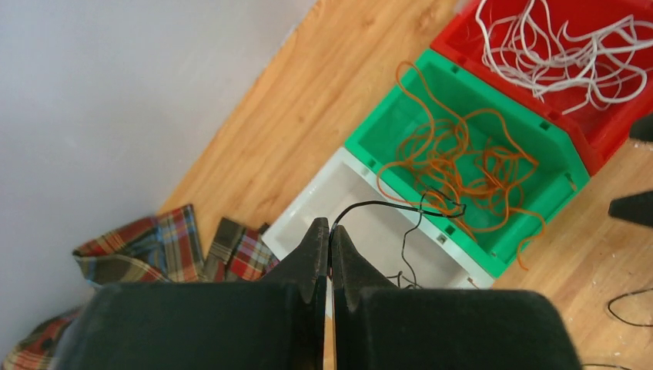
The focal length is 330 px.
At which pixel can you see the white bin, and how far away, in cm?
(339,190), 35.7 cm

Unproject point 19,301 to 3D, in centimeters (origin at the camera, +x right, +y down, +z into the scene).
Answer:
(-37.7, 13.7, 39.7)

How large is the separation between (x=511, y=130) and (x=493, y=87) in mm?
41

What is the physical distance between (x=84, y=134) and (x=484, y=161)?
40.5 centimetres

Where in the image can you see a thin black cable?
(393, 205)

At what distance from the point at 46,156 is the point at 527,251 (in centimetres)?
47.6

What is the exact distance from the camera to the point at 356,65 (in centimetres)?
41.6

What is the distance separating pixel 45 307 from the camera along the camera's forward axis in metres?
0.429

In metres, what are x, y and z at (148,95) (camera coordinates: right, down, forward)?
(-0.201, -0.101, 0.360)

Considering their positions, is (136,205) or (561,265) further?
(136,205)

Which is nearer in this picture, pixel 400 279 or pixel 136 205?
pixel 400 279

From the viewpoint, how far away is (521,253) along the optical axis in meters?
0.320

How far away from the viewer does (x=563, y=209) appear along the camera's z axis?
0.316 metres

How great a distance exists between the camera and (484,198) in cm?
33.0

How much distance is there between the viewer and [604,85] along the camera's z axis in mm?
305

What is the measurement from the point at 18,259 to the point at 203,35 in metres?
0.321

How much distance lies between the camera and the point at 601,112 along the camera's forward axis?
0.999 ft

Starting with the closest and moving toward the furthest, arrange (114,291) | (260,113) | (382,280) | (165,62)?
(114,291) < (382,280) < (165,62) < (260,113)

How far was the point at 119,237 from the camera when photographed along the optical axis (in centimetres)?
44.2
